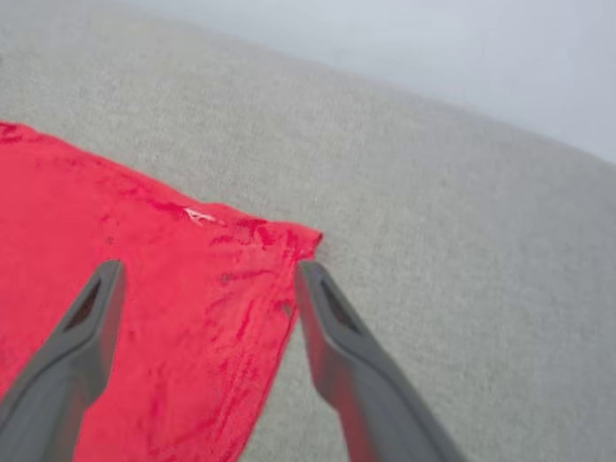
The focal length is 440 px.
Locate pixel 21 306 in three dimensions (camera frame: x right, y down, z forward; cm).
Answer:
(-15.4, 4.1, 20.6)

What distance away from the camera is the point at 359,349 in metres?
0.082

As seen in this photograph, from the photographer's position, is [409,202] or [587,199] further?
[587,199]

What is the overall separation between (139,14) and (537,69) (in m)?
0.446

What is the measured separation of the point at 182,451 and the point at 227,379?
0.041 meters

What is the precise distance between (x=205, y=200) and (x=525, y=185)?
248 millimetres

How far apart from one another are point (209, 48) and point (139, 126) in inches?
5.12

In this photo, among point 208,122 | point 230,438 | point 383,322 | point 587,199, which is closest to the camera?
point 230,438

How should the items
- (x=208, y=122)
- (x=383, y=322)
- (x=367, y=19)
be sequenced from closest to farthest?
(x=383, y=322) → (x=208, y=122) → (x=367, y=19)

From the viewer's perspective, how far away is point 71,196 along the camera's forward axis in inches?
9.88

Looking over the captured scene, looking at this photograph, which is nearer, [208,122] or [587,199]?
[208,122]

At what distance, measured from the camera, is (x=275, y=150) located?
1.066 ft

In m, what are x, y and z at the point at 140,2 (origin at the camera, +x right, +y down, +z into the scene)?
(-0.231, -0.322, 0.577)

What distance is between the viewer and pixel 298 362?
0.783 feet

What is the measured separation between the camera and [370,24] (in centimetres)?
55.5

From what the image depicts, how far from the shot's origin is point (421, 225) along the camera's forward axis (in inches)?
12.54

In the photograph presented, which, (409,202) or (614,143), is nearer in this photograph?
(409,202)

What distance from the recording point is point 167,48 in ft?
1.236

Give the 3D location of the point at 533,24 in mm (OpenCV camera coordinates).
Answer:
(234, -219, 526)

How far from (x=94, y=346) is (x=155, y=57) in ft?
1.135

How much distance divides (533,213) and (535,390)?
13.8 cm

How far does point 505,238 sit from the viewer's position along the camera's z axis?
334 mm

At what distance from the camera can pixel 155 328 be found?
221 millimetres
